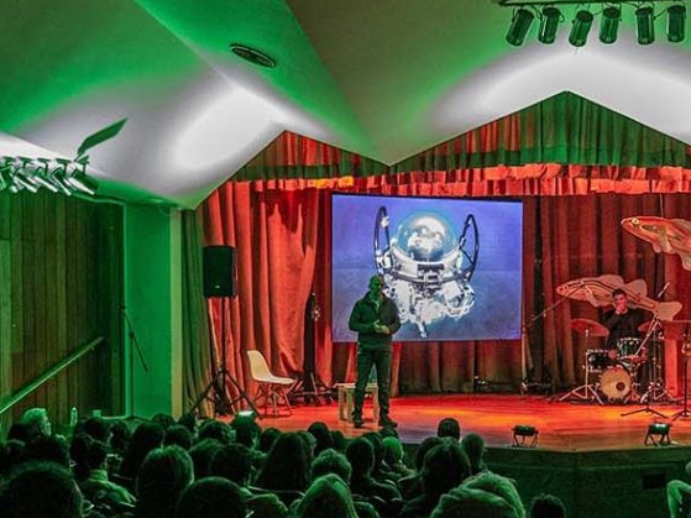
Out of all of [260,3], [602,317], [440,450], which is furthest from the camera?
[602,317]

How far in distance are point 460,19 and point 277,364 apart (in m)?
7.19

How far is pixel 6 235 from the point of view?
10070mm

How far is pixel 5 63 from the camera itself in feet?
21.1

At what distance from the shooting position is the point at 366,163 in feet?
34.9

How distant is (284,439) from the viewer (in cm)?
427

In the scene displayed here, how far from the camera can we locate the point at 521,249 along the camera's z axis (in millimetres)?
13178

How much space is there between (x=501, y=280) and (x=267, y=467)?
8.94 metres

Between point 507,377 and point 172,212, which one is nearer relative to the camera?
point 172,212

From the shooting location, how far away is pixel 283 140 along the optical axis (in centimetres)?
1079

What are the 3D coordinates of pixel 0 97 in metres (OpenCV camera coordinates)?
(-2.03, -0.97, 6.81)

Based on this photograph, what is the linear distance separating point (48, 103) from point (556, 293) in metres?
8.30

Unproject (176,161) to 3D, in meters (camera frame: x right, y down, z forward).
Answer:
(-1.45, -0.86, 9.71)

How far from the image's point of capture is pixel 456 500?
2129 millimetres

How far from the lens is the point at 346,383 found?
12887mm

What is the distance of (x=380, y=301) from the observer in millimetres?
10276

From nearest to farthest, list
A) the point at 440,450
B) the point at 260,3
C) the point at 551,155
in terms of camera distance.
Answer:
the point at 440,450, the point at 260,3, the point at 551,155

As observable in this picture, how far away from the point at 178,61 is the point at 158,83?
0.96 feet

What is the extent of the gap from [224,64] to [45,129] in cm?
142

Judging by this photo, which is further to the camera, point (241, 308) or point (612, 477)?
point (241, 308)

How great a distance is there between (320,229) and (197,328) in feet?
7.63

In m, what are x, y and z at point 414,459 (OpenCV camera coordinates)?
(0.53, 1.49, 7.58)
